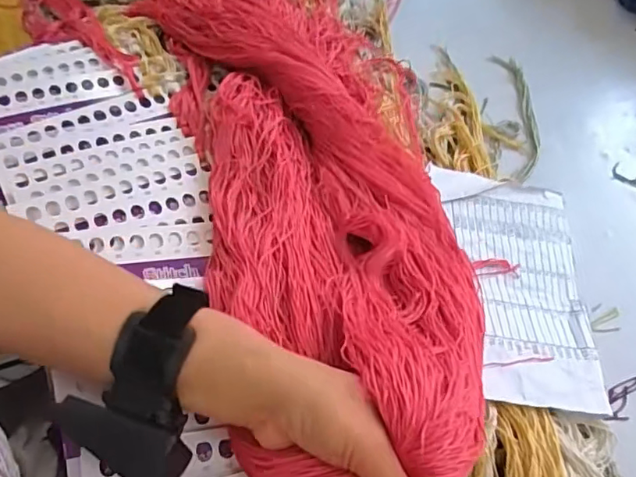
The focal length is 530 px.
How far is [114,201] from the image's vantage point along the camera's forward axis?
0.408m

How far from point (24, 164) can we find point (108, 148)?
0.202ft

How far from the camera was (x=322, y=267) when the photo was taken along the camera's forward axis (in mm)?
369

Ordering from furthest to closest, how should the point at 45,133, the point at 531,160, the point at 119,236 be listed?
the point at 531,160 > the point at 45,133 > the point at 119,236

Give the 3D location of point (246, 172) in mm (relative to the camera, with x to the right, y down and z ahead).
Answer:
(-56, -50, 422)

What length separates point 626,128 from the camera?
1.842 feet

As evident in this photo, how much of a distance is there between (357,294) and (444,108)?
28.7 cm

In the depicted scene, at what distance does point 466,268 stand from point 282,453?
0.197 metres

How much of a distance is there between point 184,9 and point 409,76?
9.28 inches

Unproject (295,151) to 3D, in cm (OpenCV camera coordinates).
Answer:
(-1.9, -6.9, 44.0)

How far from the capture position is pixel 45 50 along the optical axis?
1.730 feet

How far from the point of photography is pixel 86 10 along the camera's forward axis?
59.6cm

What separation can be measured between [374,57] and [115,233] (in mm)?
343

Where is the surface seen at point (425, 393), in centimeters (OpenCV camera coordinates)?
(5.6, 8.1, 27.2)

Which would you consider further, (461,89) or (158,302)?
(461,89)

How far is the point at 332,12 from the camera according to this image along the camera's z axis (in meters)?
0.598

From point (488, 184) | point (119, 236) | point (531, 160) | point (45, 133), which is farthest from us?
point (531, 160)

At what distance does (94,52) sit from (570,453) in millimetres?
528

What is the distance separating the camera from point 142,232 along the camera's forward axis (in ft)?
1.289

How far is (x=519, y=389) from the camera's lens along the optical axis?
1.209 feet

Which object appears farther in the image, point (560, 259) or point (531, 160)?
point (531, 160)

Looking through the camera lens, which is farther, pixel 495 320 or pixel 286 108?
pixel 286 108

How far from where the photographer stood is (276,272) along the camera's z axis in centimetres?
36.0
